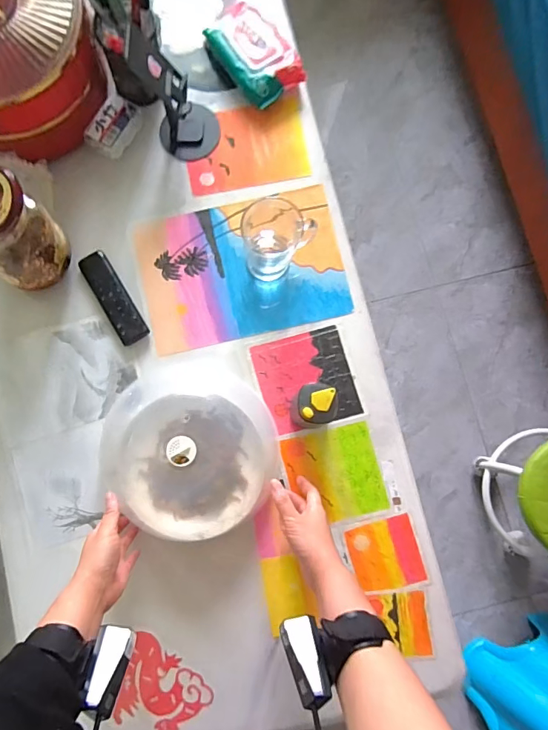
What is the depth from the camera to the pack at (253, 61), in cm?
65.9
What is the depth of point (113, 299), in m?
0.622
